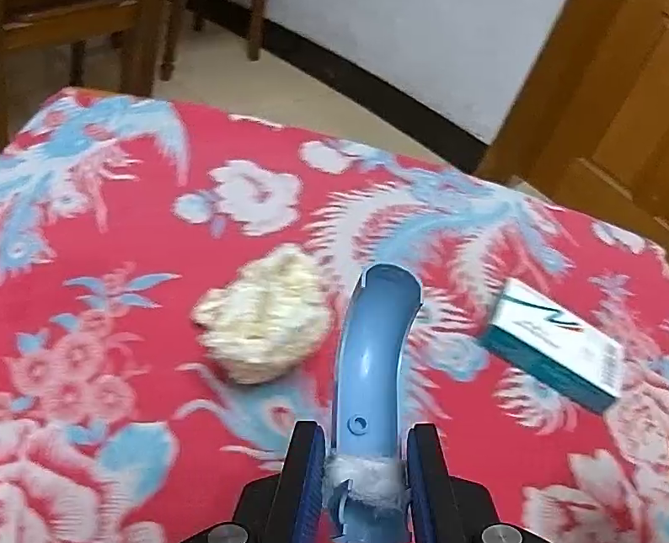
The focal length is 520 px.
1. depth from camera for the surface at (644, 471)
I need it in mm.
Depth: 248 mm.
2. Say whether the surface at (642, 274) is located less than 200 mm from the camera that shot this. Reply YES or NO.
NO
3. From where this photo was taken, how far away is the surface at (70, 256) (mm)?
I'd estimate 249 mm.
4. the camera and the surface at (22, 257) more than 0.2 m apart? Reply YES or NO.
YES
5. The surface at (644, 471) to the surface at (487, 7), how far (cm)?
It's about 141.4 cm.
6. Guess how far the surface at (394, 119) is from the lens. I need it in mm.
Somewhere near 1687 mm.
